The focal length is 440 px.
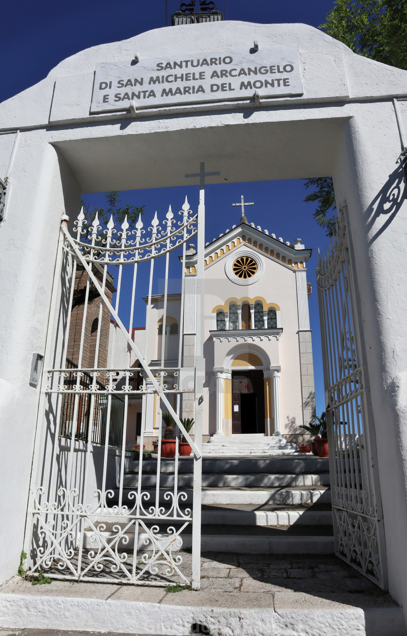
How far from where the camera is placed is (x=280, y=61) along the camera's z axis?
4.30 meters

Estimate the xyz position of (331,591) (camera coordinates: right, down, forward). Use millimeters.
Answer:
(955, 2030, 3246)

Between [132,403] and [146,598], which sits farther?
[132,403]

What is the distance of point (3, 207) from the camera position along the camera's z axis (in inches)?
167

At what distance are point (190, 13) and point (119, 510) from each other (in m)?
5.82

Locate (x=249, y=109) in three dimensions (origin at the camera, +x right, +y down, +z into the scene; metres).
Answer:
(0.44, -2.03, 4.25)

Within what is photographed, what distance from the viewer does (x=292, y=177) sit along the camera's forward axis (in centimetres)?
505

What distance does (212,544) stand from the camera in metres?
4.48

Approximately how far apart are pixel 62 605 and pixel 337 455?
9.16 ft

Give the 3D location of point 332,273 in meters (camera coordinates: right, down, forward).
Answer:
(1.38, -0.47, 4.66)

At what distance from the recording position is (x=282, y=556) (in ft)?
14.0

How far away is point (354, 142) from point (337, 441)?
9.48ft

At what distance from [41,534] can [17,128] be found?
397 cm

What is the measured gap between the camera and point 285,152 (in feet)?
15.1

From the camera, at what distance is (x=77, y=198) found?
5.06m

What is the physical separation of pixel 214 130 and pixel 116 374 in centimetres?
253

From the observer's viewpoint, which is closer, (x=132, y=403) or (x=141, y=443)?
(x=141, y=443)

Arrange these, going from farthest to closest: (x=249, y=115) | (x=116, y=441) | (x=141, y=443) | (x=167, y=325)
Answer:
(x=167, y=325) → (x=116, y=441) → (x=249, y=115) → (x=141, y=443)

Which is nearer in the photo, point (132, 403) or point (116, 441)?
point (116, 441)

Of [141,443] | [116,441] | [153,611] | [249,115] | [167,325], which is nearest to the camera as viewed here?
[153,611]

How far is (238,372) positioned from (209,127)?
1602 centimetres

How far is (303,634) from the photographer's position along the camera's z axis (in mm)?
2863

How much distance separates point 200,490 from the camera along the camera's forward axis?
351 centimetres
